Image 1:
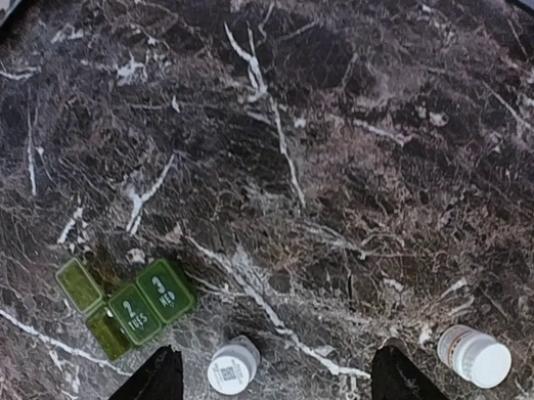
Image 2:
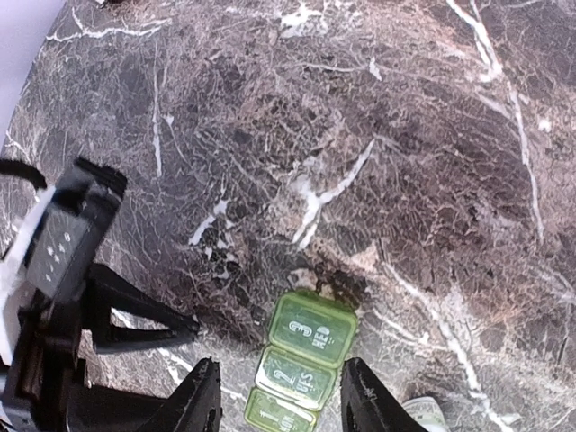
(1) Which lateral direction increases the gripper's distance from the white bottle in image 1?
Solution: left
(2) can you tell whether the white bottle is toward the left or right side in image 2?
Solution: right
